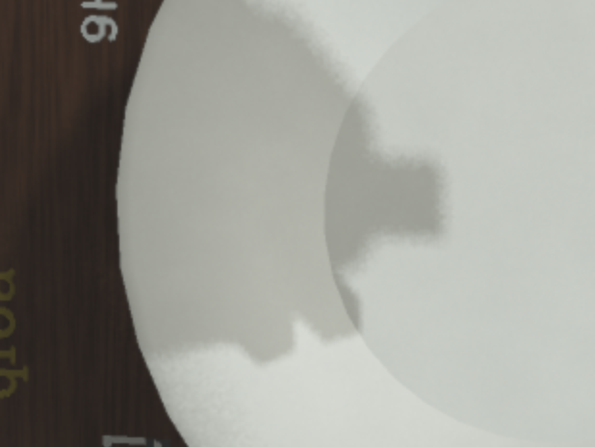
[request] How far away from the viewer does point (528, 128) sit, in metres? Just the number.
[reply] 0.179
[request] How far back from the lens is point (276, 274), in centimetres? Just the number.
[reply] 18.5
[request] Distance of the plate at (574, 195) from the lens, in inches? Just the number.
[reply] 7.1
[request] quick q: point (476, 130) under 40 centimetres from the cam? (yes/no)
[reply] yes
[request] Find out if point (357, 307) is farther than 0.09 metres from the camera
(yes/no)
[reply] yes
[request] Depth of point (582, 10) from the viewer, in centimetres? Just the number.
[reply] 17.4
